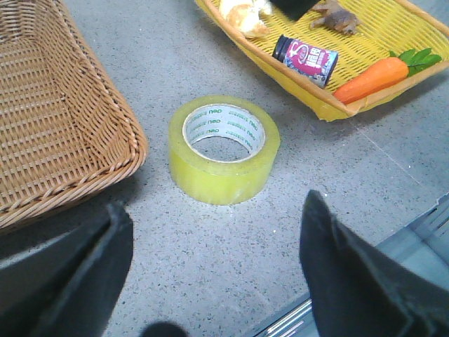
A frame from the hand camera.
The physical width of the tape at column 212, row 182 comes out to ten centimetres.
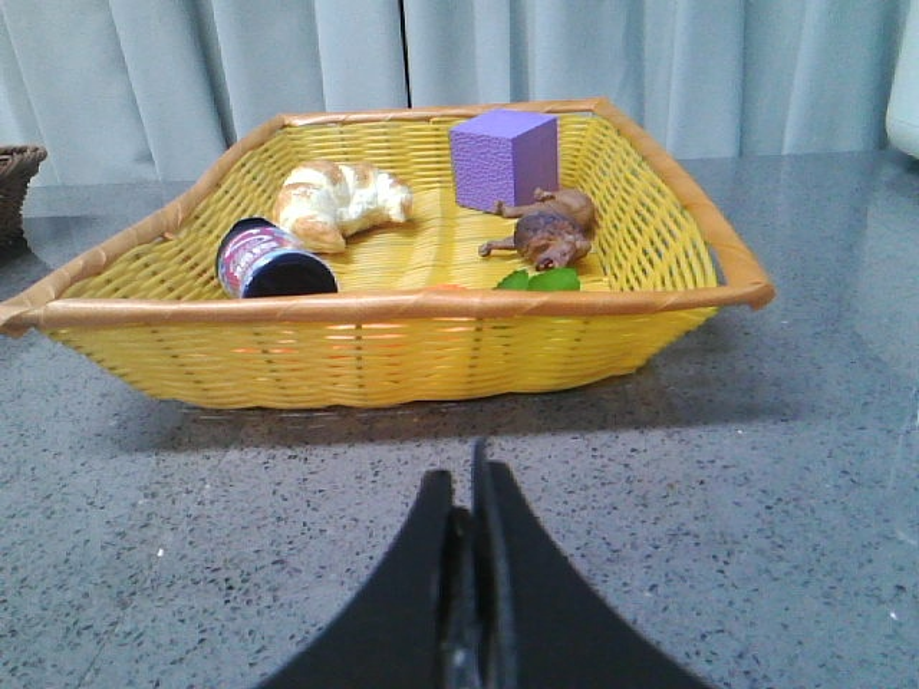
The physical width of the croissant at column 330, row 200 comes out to nine centimetres.
